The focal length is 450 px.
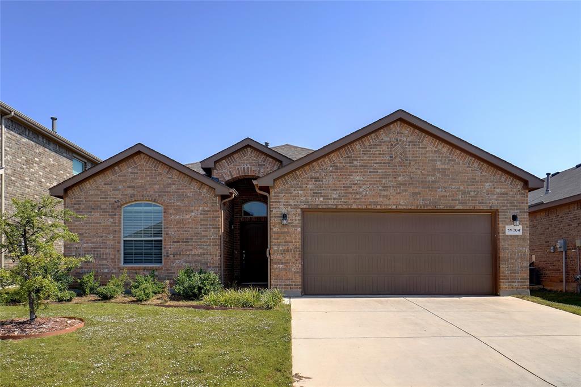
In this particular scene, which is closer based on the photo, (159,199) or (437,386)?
(437,386)

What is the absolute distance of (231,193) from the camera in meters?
13.2

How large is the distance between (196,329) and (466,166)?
29.4 feet

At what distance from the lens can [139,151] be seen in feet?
43.8

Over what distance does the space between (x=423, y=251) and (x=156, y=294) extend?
7.58m

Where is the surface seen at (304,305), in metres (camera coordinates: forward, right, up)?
(11.11, 0.34, -2.75)

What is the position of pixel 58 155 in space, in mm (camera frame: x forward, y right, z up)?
(19219, -9828, 1600)

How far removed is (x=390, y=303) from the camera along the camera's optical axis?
37.9 ft

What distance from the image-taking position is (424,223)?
1311cm

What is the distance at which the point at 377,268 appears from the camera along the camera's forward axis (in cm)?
1293

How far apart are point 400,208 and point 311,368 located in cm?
740

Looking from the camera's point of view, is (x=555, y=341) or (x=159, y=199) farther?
(x=159, y=199)

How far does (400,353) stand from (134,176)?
30.9 feet

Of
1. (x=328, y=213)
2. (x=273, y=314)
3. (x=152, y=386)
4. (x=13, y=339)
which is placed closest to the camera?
(x=152, y=386)

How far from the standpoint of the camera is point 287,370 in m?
6.11

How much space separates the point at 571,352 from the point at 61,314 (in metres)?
9.44

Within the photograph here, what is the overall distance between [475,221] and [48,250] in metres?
11.0

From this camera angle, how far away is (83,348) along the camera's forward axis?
271 inches

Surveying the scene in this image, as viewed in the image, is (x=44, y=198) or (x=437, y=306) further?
(x=437, y=306)

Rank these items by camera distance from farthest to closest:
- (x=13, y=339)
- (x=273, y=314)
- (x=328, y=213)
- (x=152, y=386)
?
(x=328, y=213) → (x=273, y=314) → (x=13, y=339) → (x=152, y=386)

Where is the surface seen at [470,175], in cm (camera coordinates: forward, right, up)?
(1302, 518, 53)

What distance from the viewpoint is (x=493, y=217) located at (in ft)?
43.3

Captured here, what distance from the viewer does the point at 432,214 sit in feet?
43.2
